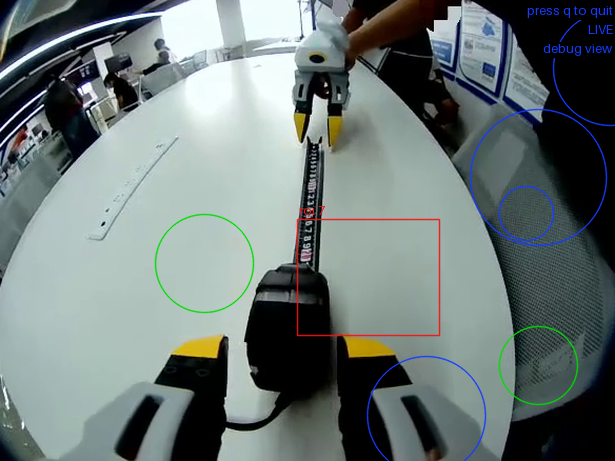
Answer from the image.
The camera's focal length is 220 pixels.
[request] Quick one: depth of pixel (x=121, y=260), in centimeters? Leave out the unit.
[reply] 21.4
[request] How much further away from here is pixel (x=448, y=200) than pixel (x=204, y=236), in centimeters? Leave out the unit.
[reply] 3.8
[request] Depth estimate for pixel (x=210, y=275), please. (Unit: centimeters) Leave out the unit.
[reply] 20.8
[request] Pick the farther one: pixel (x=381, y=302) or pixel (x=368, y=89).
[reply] pixel (x=368, y=89)
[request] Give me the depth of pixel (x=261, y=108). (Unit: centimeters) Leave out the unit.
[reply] 48.4
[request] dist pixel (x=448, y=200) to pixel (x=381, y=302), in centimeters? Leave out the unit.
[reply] 19.7
